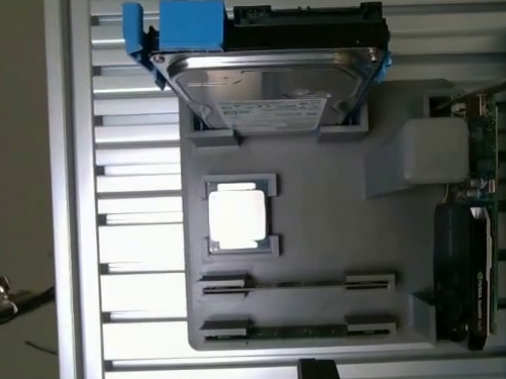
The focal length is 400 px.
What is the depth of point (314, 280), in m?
0.313
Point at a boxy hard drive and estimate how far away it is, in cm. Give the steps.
Position in the image: (262, 70)
Opposite edges: (146, 68), (386, 68)
Size in pixels = 386 − 146 = 240 px
True size ≈ 11.0 cm
Depth = focal length × true size ÷ size in pixels = 400 × 11.0 ÷ 240 = 18.3 cm
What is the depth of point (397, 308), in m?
0.313
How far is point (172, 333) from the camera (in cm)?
32.2
